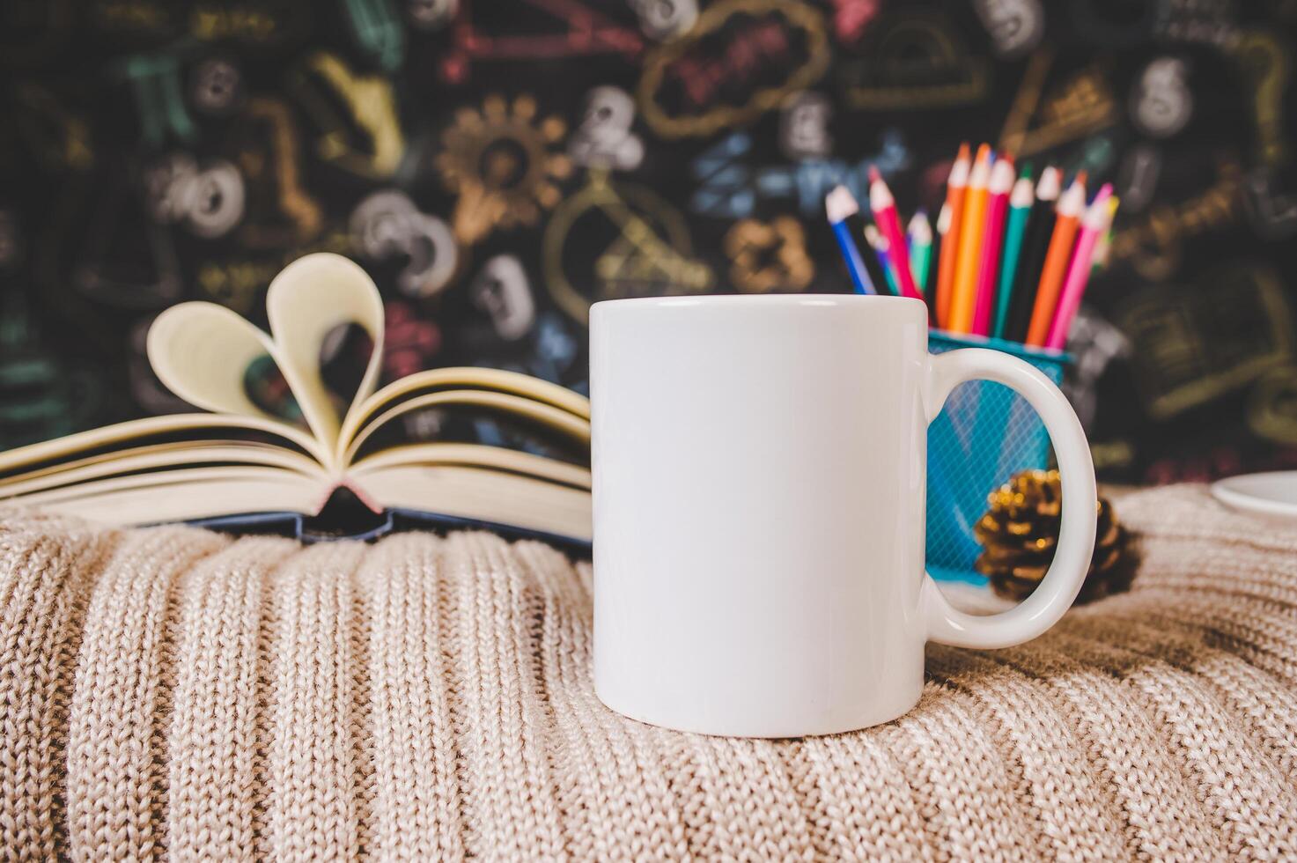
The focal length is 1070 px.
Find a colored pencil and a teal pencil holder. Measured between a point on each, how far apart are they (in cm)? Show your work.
Colored pencil: pixel (970, 244), depth: about 38.7 cm
Teal pencil holder: pixel (979, 452), depth: about 37.9 cm
Difference across the image: about 7.5 cm
Depth difference = 38.7 - 37.9 = 0.8 cm
Distance = sqrt(difference across the image^2 + depth difference^2) = sqrt(7.5^2 + 0.8^2) = 7.5 cm
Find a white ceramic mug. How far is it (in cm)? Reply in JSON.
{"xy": [784, 509], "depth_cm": 26.0}
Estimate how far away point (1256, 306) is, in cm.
49.0
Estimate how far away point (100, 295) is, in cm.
44.9
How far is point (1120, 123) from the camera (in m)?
0.484
